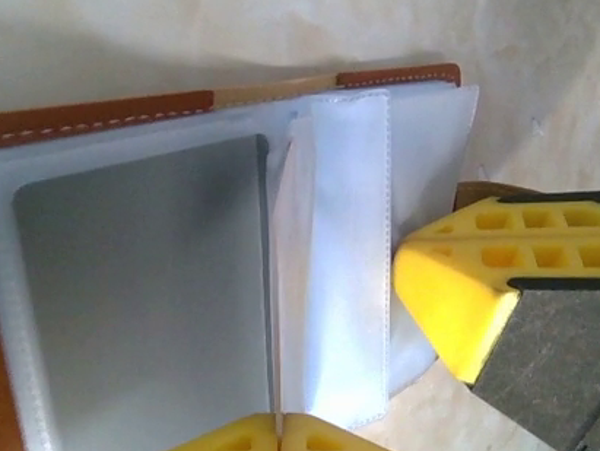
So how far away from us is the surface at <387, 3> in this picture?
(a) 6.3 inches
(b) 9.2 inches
a
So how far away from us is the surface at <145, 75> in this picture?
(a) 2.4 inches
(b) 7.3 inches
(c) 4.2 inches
c
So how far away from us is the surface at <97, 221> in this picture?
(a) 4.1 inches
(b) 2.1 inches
a
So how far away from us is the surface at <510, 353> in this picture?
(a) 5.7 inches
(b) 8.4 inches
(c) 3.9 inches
a
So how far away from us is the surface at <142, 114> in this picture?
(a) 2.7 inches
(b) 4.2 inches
b
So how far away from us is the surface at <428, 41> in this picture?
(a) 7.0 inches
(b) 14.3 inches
a
